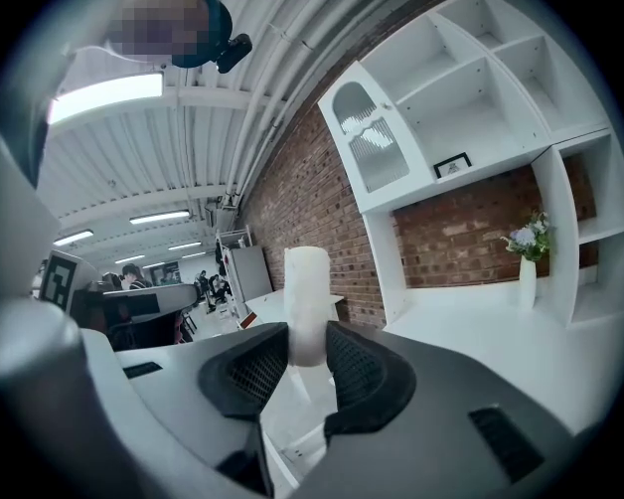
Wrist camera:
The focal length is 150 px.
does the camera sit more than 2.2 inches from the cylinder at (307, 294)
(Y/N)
Y
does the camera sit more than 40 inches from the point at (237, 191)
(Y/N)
Y
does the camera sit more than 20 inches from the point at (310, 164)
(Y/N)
Y
